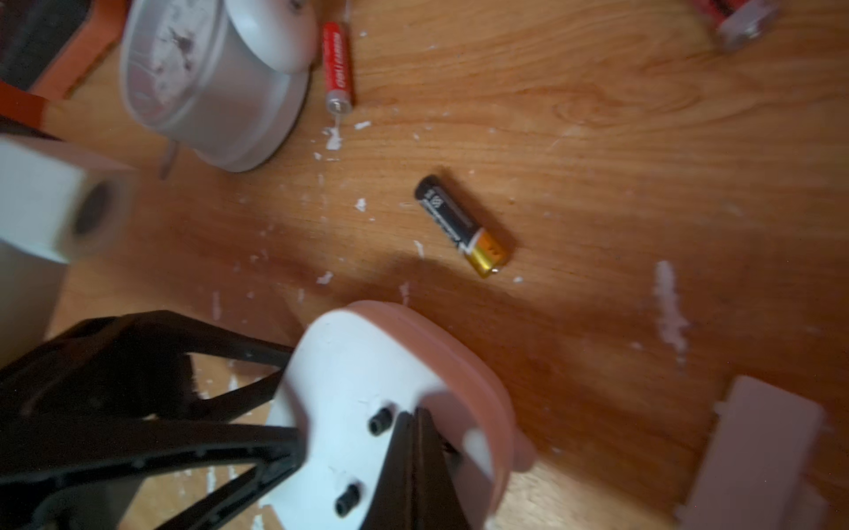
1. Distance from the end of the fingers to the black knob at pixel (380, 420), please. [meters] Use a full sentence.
The black knob at pixel (380, 420) is located 0.012 m from the end effector's fingertips.
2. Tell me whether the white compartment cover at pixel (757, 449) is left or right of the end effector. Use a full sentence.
With the gripper as reference, the white compartment cover at pixel (757, 449) sits to the right.
